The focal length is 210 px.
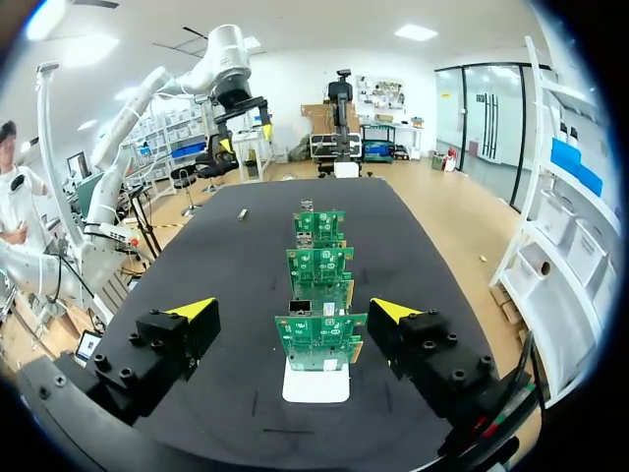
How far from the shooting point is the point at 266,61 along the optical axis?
311.9 centimetres

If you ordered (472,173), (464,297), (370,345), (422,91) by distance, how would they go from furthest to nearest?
(422,91)
(472,173)
(464,297)
(370,345)

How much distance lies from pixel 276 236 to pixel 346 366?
33.5cm

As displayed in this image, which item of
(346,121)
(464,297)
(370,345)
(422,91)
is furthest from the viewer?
(422,91)

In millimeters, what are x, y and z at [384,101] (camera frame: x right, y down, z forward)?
(1735, -2667, 3493)

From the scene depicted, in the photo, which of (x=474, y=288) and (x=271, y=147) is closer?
(x=474, y=288)

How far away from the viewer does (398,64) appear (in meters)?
2.98

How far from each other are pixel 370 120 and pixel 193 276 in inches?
174.05

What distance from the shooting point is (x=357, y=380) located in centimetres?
20.0

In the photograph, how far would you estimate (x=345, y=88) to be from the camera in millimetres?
1918

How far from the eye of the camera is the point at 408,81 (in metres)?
3.16

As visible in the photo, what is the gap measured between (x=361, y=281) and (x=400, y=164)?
3884mm

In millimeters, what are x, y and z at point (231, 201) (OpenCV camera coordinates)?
(-248, -100, 703)

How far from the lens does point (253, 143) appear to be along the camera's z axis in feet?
10.07

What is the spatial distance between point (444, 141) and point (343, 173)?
3135 mm

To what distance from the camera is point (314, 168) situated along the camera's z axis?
3.49 meters

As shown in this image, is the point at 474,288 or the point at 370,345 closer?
the point at 370,345

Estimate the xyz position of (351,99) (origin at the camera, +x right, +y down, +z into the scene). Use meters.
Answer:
(0.584, -1.524, 2.052)

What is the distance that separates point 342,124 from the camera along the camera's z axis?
2247mm

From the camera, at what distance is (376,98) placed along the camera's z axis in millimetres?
3479

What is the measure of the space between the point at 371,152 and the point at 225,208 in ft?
12.20

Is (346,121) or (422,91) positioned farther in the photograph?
(422,91)

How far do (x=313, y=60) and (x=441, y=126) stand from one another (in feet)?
10.31
